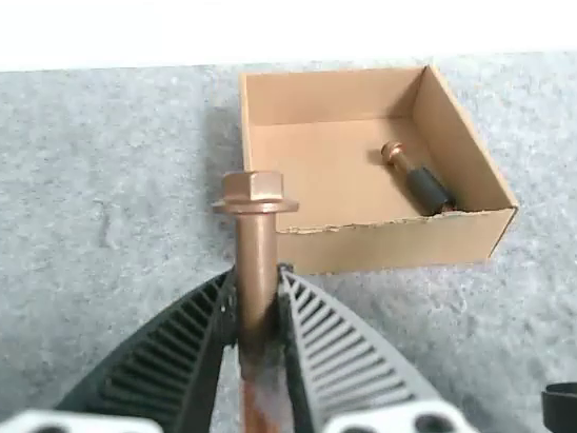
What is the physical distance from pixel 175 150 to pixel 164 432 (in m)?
0.317

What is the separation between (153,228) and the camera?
1.047 ft

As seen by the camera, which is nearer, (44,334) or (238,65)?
(44,334)

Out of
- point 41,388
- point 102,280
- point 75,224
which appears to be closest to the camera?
point 41,388

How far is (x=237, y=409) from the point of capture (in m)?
0.242

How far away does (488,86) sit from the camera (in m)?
0.435

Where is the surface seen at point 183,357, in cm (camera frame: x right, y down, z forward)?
(-2.1, 2.8, 9.5)

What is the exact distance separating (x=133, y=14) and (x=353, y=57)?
0.210m

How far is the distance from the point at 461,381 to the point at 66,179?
0.969 feet

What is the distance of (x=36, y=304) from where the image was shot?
27.9 cm

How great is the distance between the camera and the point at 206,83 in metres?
0.435

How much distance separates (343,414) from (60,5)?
0.444m

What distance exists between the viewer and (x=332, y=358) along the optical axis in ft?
0.297

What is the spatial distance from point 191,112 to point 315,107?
109 millimetres

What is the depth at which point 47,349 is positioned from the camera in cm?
26.1

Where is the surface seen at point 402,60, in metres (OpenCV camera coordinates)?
(0.111, -0.152, 0.465)

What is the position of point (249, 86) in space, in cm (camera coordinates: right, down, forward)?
(-3.0, -9.9, 36.0)

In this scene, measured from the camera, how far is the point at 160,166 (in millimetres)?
360

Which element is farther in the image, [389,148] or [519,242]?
[389,148]

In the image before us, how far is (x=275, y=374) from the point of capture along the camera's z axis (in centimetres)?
11.5

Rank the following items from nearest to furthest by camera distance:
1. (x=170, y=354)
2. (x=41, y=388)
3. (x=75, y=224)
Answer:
(x=170, y=354) → (x=41, y=388) → (x=75, y=224)

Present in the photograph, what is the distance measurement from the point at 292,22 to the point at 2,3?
0.253 metres

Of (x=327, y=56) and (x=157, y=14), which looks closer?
(x=157, y=14)
